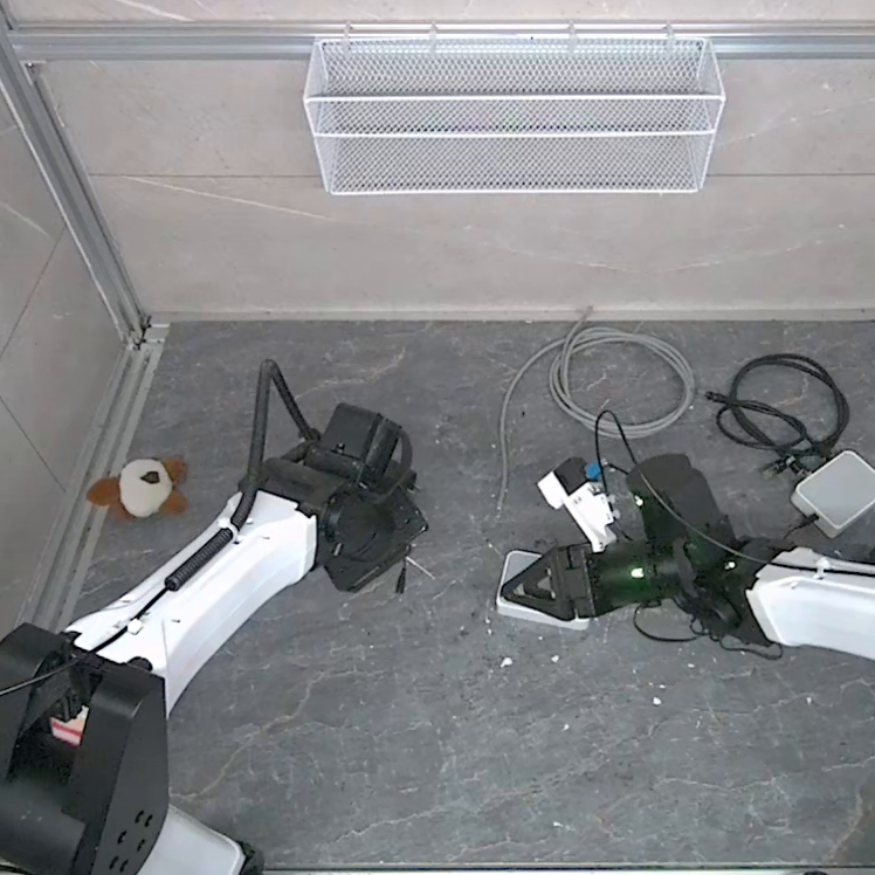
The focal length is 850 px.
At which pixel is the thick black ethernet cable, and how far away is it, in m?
(786, 404), 1.131 m
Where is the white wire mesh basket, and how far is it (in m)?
(359, 94), 0.941 m
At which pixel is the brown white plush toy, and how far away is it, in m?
(144, 488), 1.014 m
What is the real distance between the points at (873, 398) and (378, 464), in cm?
74.3
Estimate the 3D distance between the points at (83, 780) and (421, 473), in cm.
64.8
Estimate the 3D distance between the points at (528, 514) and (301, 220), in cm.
49.9
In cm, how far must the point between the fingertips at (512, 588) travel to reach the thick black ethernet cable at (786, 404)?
49.8
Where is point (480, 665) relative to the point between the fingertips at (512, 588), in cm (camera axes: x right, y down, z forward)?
-3.4, 9.5, 6.1
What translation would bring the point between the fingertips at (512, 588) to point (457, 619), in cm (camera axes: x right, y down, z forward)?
-5.9, 5.5, 9.2
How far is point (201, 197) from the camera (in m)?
1.113
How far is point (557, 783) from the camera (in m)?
0.831
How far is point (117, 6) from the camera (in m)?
0.923
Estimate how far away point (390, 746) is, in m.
0.852
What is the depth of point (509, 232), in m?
1.159
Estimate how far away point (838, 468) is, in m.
1.045
